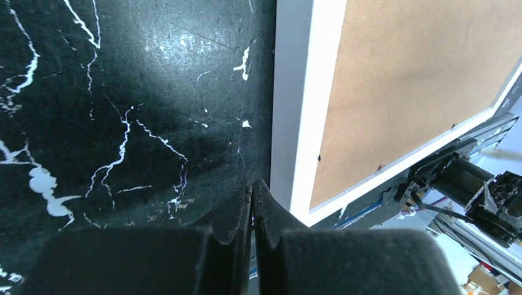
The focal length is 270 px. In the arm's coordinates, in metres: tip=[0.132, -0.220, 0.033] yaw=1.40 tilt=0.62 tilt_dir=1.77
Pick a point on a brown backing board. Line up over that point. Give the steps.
Brown backing board: pixel (428, 55)
Spot straight below the gripper: (233, 161)
Offset right in the image ≈ 0.165 m
Offset up in the image ≈ 0.039 m
Image right, in the arm's axes = (cos(yaw), sin(yaw)) = (cos(1.40), sin(1.40)) = (0.170, 0.985)
Image up, in the arm's axes = (-sin(yaw), cos(yaw)) = (-0.985, 0.170)
Move = offset right * image right + offset up * image up = 0.165 * (0.170, 0.985) + 0.039 * (-0.985, 0.170) = (-0.010, 0.169) m
New position = tip + move = (0.132, -0.220) + (-0.010, 0.169) = (0.122, -0.051) m
Length of the move = sqrt((-0.010)^2 + 0.169^2) = 0.169 m
Lined up already (within 0.02 m)? 0.169 >= 0.02, so no
